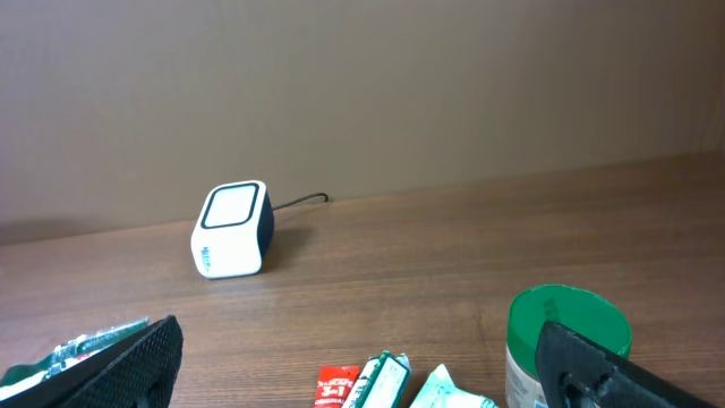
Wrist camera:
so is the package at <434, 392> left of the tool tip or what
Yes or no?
no
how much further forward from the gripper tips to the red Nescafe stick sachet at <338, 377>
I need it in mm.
It's 131 millimeters.
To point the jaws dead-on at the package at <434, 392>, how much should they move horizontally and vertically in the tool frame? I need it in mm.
Move the gripper 52 millimeters to the right and 154 millimeters down.
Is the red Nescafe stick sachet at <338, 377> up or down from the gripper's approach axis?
Go down.
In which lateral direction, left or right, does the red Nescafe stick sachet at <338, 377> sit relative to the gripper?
Going by the photo, left.
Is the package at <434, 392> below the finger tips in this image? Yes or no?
Yes.
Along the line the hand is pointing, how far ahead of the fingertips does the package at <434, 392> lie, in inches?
It's 4.1 inches.
